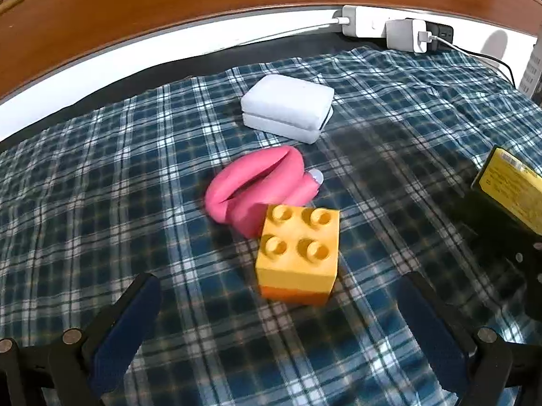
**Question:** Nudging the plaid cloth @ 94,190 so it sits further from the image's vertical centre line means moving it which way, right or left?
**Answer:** left

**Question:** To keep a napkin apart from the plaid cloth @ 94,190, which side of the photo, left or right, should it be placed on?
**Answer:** right

